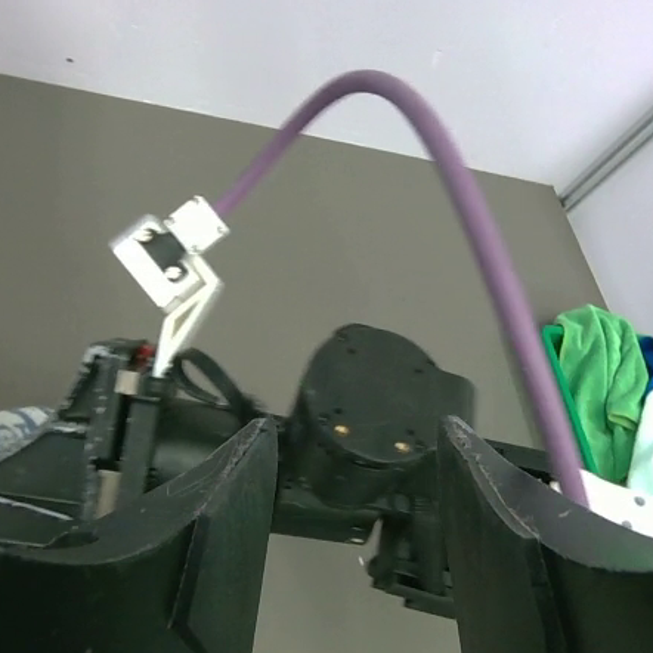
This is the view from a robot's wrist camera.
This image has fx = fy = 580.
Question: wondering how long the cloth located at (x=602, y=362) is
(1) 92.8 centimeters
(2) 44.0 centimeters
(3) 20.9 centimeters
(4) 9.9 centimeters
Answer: (3) 20.9 centimeters

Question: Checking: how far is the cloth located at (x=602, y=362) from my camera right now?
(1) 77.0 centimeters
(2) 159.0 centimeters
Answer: (1) 77.0 centimeters

